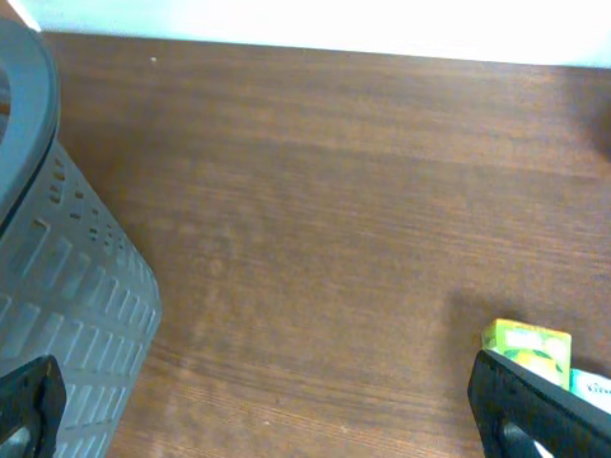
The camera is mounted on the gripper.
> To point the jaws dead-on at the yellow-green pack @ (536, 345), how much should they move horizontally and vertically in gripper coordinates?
The alignment correction needed for the yellow-green pack @ (536, 345) in the gripper's frame is 20.8 centimeters to the right and 14.9 centimeters down.
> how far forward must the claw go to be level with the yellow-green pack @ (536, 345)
Roughly 17.7 centimeters ahead of the tips.
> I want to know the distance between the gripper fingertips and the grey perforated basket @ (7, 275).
Roughly 13.6 centimeters.
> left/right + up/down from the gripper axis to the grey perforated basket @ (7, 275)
Shift 11.1 centimeters to the left and 2.2 centimeters down.
